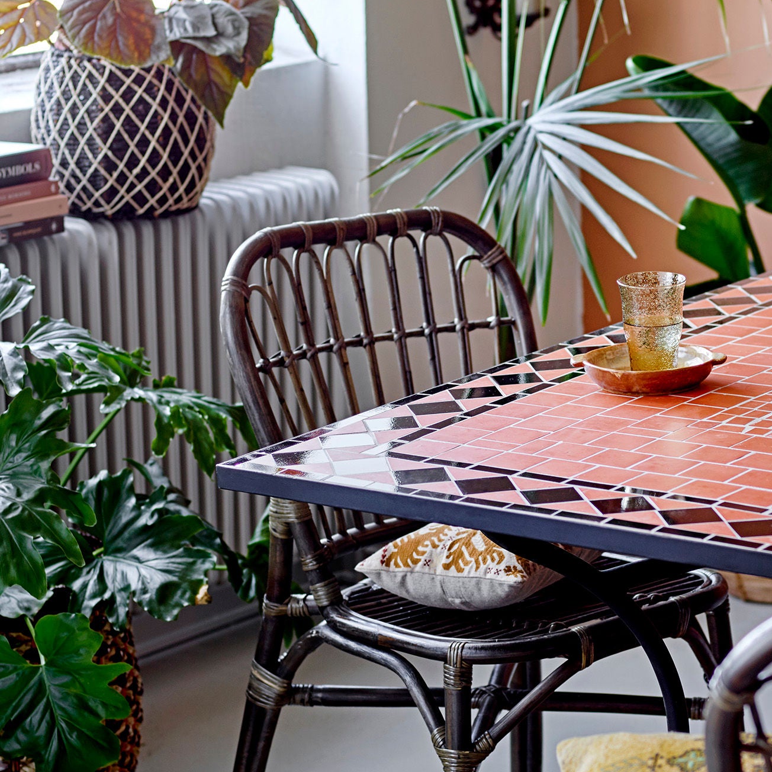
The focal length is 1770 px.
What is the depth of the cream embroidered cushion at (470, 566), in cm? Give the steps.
Edges: (374, 553), (558, 580)
True size ~ 25.0 cm
Size in the image = sqrt((558 - 374)**2 + (580 - 553)**2) = 186 px
Distance = focal length * true size / size in the image = 1770 * 25.0 / 186 = 237.9 cm
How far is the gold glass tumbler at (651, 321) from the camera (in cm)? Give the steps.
Edges: (651, 271), (651, 371)
True size ~ 12.8 cm
Size in the image = 371 - 271 = 100 px
Distance = focal length * true size / size in the image = 1770 * 12.8 / 100 = 226.6 cm
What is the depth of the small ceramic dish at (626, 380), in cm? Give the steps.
Edges: (582, 362), (724, 362)
True size ~ 18.0 cm
Size in the image = 724 - 582 = 142 px
Distance = focal length * true size / size in the image = 1770 * 18.0 / 142 = 224.4 cm
